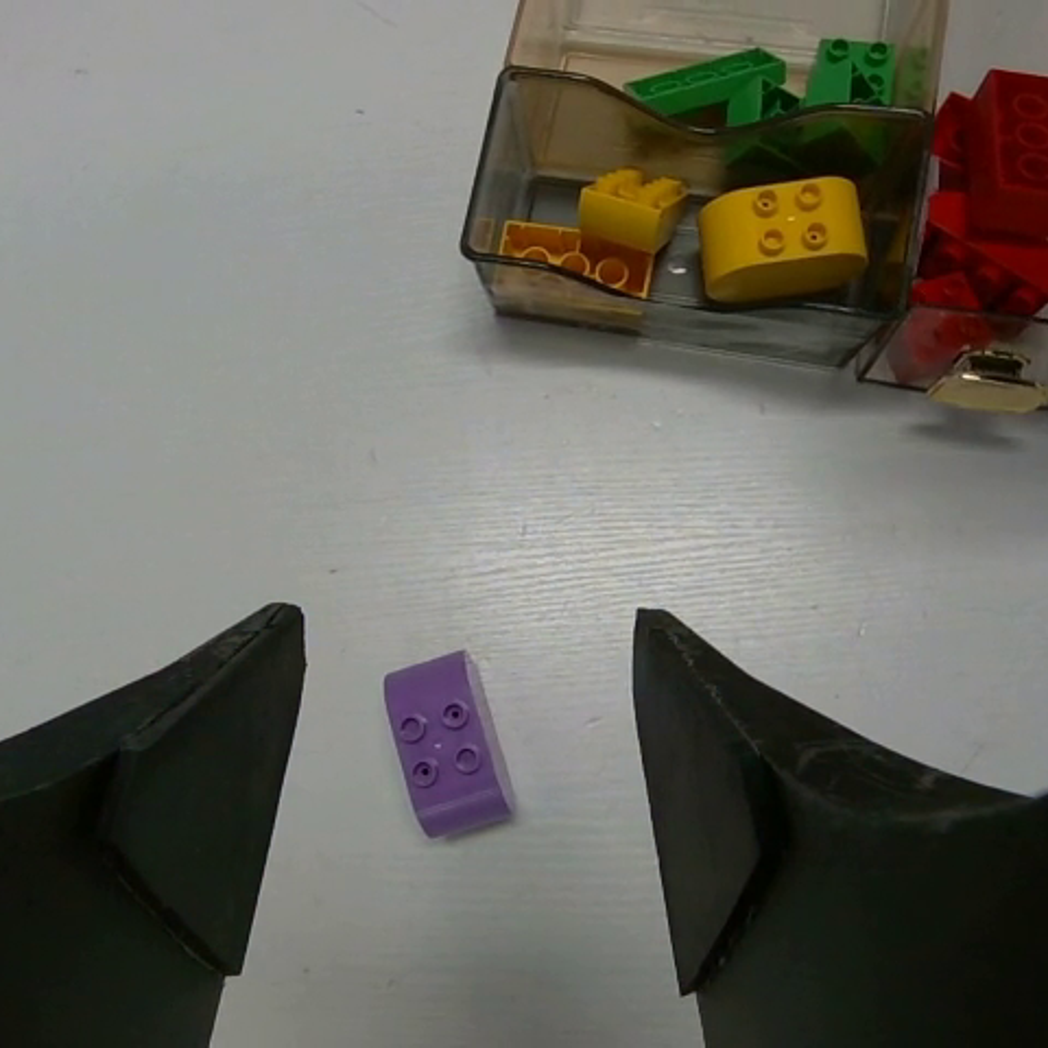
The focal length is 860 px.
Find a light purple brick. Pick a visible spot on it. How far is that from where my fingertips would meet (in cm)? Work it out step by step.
Where the fingertips would meet: pixel (463, 628), depth ≈ 14.9 cm
Light purple brick: pixel (450, 743), depth ≈ 30.1 cm
Forward = object depth - fingertip depth = 30.1 - 14.9 = 15.2 cm
Right of the fingertips ≈ -1.0 cm
Down from the fingertips ≈ 5.7 cm
Straight-line distance = sqrt(forward^2 + right^2 + down^2) = sqrt(15.2^2 + (-1.0)^2 + 5.7^2) = 16.3 cm
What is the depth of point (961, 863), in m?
0.046
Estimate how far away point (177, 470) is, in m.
0.381
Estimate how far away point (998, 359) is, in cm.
30.8
